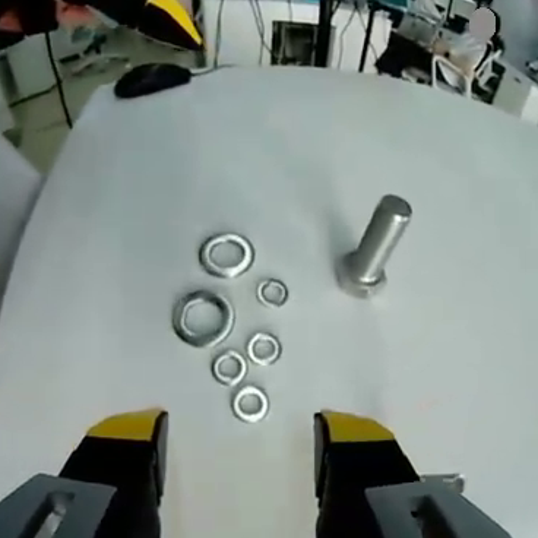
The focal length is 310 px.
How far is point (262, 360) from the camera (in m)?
0.162
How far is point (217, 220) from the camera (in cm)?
22.0
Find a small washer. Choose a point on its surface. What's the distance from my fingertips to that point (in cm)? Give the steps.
Where the fingertips would meet: at (237, 420), depth ≈ 12.5 cm
Small washer: at (230, 239), depth ≈ 20.8 cm
Ahead = object depth − fingertip depth = 20.8 − 12.5 = 8.3 cm
Right of the fingertips ≈ -0.3 cm
Down from the fingertips ≈ -8.9 cm
Distance = √(ahead² + right² + down²) = √(8.3² + (-0.3)² + (-8.9)²) = 12.2 cm
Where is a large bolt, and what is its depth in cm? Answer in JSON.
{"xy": [358, 271], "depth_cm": 17.2}
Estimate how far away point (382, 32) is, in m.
1.276
